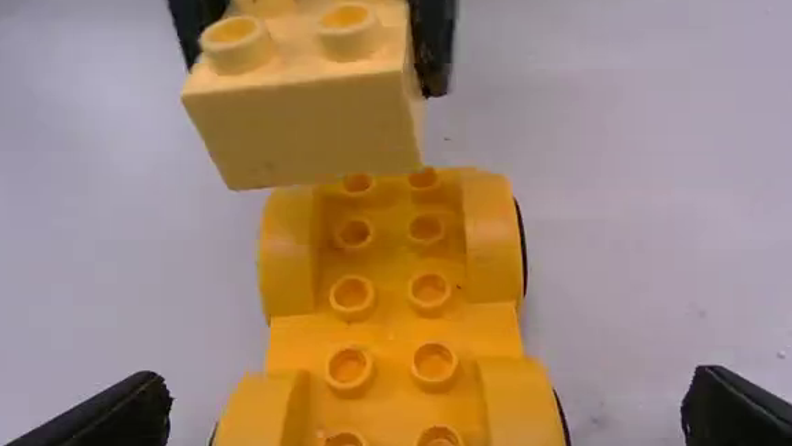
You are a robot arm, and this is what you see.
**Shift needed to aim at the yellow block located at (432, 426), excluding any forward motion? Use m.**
right 0.000 m and down 0.002 m

